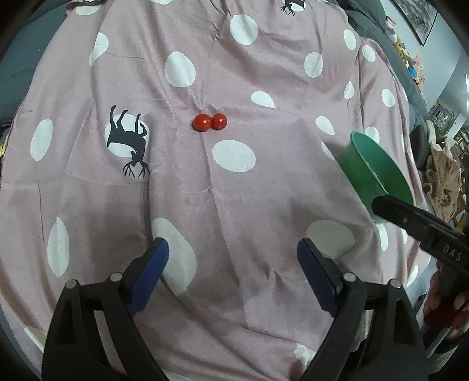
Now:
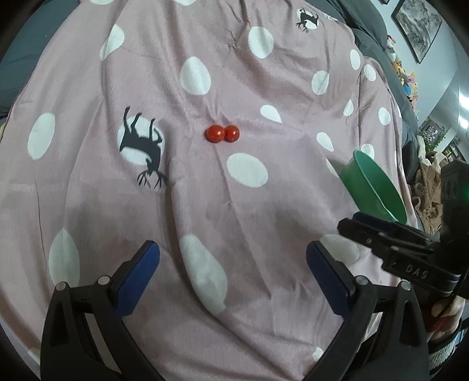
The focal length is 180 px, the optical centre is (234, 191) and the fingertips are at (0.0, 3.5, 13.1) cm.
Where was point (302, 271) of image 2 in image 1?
[283, 259]
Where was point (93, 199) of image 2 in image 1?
[84, 192]
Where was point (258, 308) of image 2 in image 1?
[226, 296]
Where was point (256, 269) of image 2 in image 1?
[227, 254]
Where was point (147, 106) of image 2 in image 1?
[133, 103]
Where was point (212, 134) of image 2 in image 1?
[198, 124]
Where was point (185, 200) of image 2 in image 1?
[160, 186]
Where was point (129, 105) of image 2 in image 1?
[114, 105]
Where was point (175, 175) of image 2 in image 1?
[152, 164]
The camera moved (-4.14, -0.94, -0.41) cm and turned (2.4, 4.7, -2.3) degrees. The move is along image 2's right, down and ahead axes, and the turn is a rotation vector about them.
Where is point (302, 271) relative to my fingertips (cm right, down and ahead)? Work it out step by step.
In image 1: (283, 259)
Lens distortion: too large to triangulate
Depth by eye: about 17.0 cm
Right of the camera: about 7.3 cm
Down from the camera: about 8.6 cm
Offset = (right, down, depth) - fingertips = (7.3, 8.6, 17.0) - (0.0, 3.5, 13.1) = (7.3, 5.1, 3.9) cm
If I closed now, would that point be between the fingertips? no
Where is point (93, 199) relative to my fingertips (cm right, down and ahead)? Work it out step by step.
In image 1: (84, 192)
Lens distortion: too large to triangulate
Depth by eye: about 14.6 cm
Right of the camera: about -14.9 cm
Down from the camera: about 0.8 cm
Offset = (right, down, depth) - fingertips = (-14.9, 0.8, 14.6) - (0.0, 3.5, 13.1) = (-14.9, -2.7, 1.5) cm
If I closed now, would that point be between the fingertips? no
